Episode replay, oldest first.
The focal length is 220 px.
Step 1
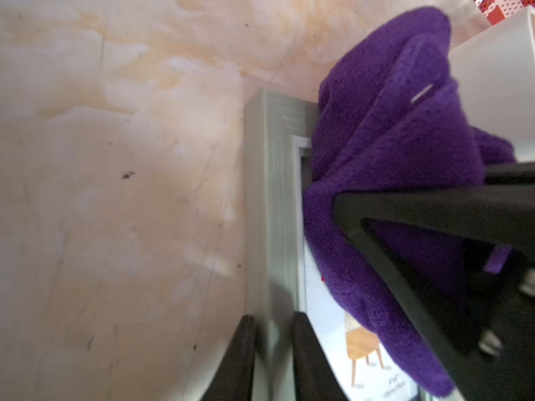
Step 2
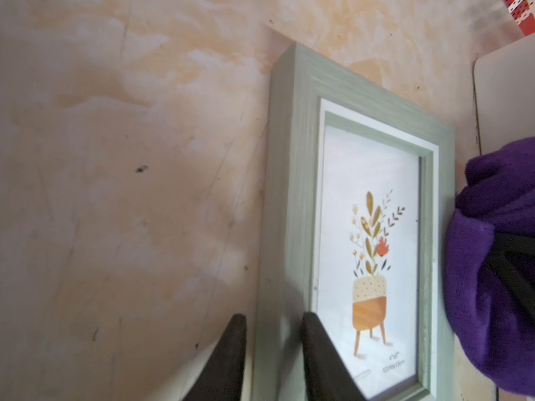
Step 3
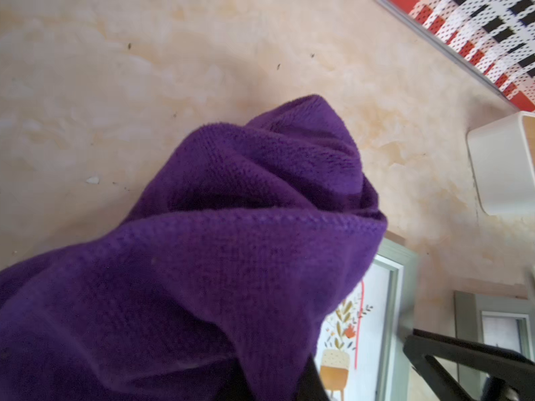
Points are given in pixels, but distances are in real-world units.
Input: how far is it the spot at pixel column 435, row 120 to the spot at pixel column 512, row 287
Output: 25.5 cm.
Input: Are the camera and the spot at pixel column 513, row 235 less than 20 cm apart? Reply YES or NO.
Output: NO.
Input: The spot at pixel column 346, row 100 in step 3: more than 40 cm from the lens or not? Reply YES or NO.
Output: NO.
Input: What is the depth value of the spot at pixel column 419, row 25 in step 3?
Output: 33.4 cm.
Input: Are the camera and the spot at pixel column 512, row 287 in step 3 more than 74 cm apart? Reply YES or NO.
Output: NO.
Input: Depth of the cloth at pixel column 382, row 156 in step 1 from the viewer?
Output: 8.1 cm.
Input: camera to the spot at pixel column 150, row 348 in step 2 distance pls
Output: 8.7 cm.
